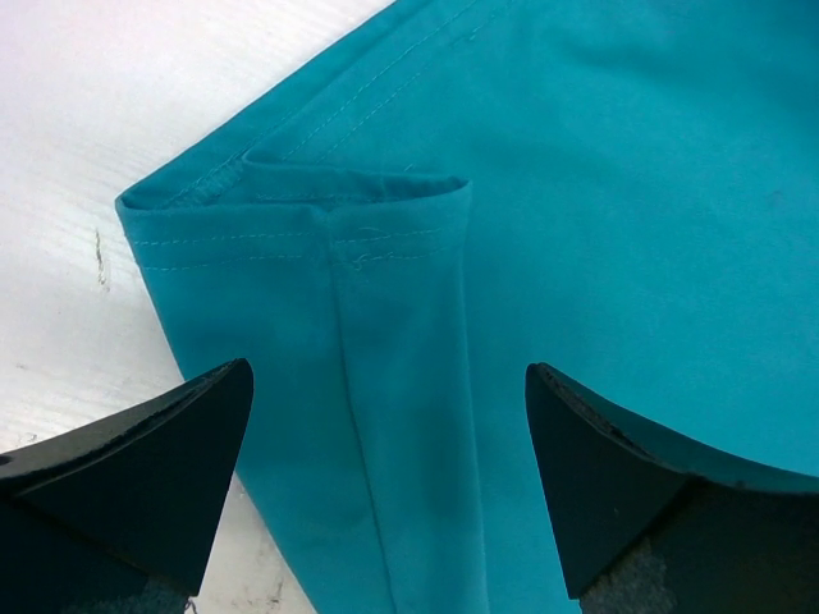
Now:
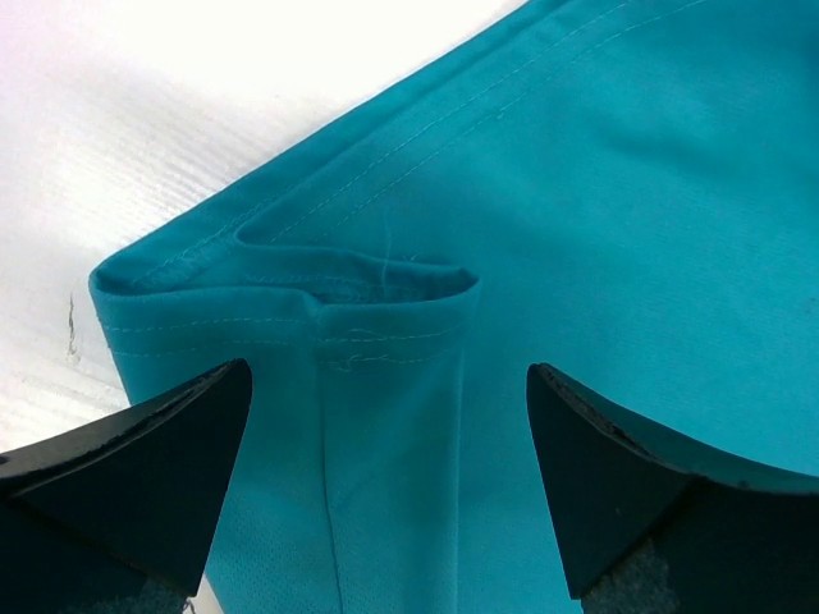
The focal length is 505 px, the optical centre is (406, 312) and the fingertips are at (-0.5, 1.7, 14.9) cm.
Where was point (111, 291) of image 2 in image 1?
[138, 208]
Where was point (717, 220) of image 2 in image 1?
[680, 123]
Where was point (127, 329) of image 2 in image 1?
[154, 242]
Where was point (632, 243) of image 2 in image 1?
[605, 148]
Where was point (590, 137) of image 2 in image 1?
[557, 53]
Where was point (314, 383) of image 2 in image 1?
[327, 290]
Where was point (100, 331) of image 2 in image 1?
[128, 254]
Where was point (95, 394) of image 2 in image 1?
[125, 322]
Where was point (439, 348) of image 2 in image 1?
[439, 244]
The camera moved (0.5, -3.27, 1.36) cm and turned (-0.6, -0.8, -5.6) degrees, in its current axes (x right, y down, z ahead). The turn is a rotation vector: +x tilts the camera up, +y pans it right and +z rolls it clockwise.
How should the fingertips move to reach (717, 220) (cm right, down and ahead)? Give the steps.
In image 1: (680, 123)
Lens distortion: small
With the camera's turn undone = (680, 123) rotated by (0.6, 0.8, 5.6) degrees = (708, 144)
Parallax in y = 144 - 220 = -76 px
Pixels from centre = 144 - 312 = -168 px
Depth = (focal length * move down - pixels from centre * move ahead) / parallax = (505 * (-3.27) - (-168) * 1.36) / (-76) = (-1651.35 - (-228.48)) / (-76) = -1422.87 / (-76) = 18.7 cm
Right of the camera ≈ 11.7 cm
Down from the camera ≈ -3.5 cm
Offset = (right, down, depth) - fingertips = (11.7, -3.5, 18.7) - (-0.5, 1.7, 14.9) = (12.2, -5.2, 3.8) cm
Between the fingers? no
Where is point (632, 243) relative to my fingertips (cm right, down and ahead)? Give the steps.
In image 1: (605, 148)
Lens distortion: small
With the camera's turn undone = (605, 148) rotated by (0.6, 0.8, 5.6) degrees = (629, 162)
Parallax in y = 162 - 243 = -81 px
Pixels from centre = 162 - 312 = -150 px
Depth = (focal length * move down - pixels from centre * move ahead) / parallax = (505 * (-3.27) - (-150) * 1.36) / (-81) = (-1651.35 - (-204)) / (-81) = -1447.35 / (-81) = 17.9 cm
Right of the camera = (x - centre x) * depth / focal length = (632 - 406) * 17.9 / 505 = 8.0 cm
Down from the camera = (y - centre y) * depth / focal length = (243 - 312) * 17.9 / 505 = -2.4 cm
Offset = (right, down, depth) - fingertips = (8.0, -2.4, 17.9) - (-0.5, 1.7, 14.9) = (8.5, -4.1, 3.0) cm
Between the fingers? no
